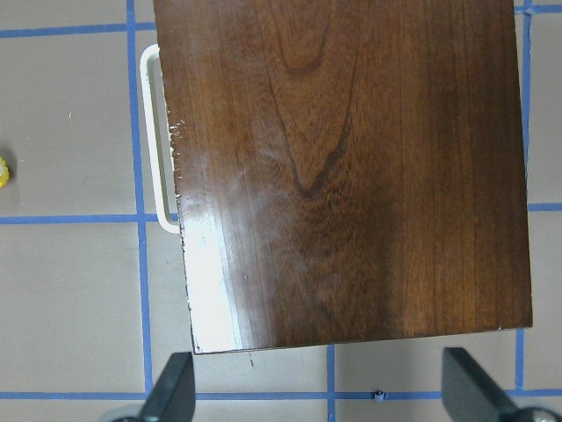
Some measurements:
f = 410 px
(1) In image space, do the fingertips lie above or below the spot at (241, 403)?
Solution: Above
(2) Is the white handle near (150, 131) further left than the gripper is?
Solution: Yes
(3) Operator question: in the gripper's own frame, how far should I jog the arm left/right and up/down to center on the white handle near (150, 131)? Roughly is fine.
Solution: Left: 14 cm, up: 11 cm
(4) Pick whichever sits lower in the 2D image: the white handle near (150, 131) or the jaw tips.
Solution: The jaw tips
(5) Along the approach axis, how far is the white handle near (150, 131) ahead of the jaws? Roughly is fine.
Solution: 25 cm
